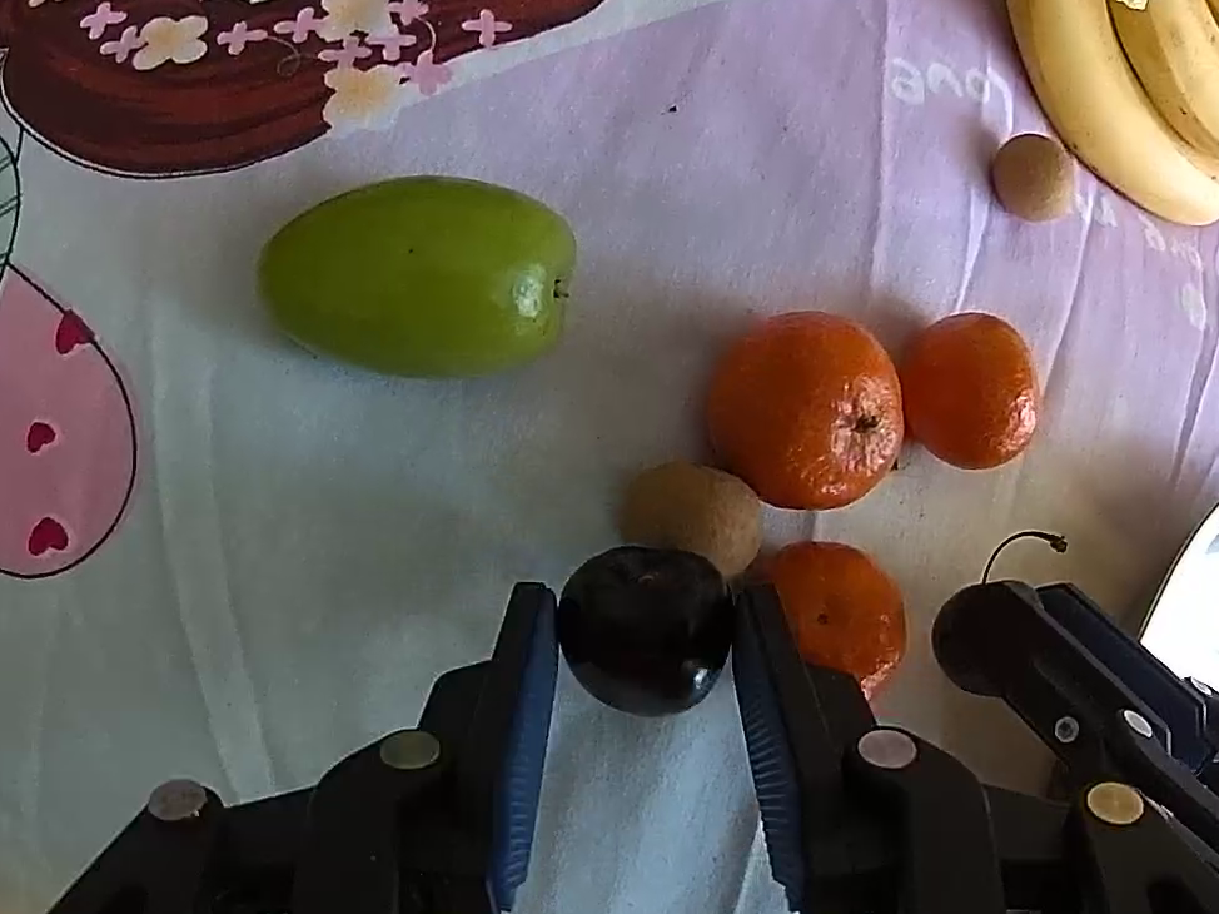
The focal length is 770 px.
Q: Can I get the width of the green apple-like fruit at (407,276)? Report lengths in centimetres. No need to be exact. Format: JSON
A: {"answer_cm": 3}
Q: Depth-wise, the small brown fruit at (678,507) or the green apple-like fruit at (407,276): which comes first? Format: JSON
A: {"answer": "green apple-like fruit"}
